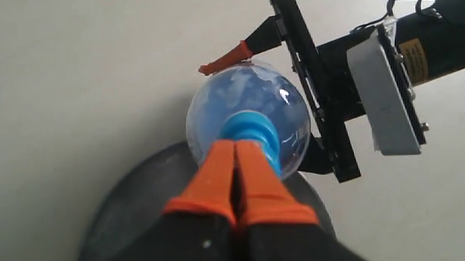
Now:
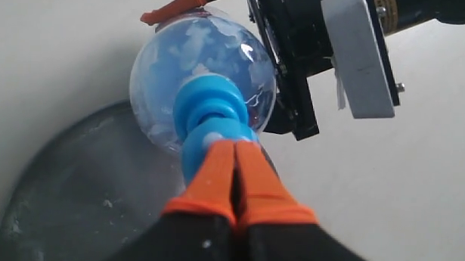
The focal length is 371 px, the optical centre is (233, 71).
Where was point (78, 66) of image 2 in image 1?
[148, 111]
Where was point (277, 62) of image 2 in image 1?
[317, 107]
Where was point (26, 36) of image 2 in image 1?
[108, 86]
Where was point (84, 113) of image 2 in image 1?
[152, 152]
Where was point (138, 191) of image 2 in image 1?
hidden
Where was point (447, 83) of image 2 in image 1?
out of view
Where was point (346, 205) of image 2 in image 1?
[399, 250]
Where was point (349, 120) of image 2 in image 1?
[397, 164]
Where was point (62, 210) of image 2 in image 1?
[132, 238]
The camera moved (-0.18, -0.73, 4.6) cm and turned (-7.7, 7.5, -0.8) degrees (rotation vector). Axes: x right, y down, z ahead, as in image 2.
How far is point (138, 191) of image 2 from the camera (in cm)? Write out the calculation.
Match in image 1: hidden, so can't triangulate
Estimated depth ≈ 34.3 cm
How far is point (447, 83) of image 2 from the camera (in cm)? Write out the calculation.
Match in image 1: out of view, so can't triangulate
Estimated depth ≈ 53.1 cm
